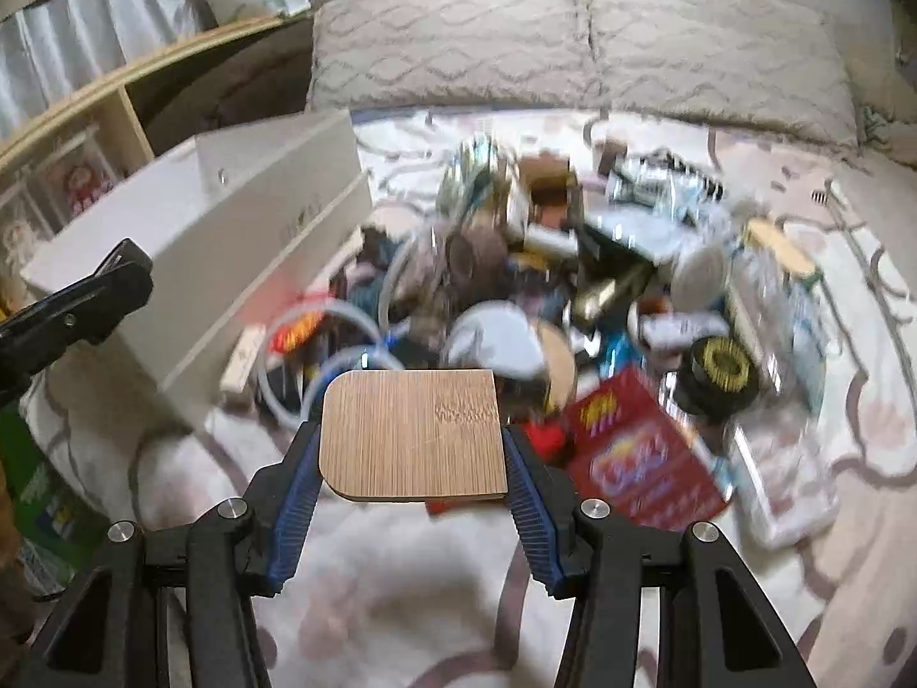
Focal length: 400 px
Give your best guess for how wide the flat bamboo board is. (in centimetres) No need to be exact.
5 cm
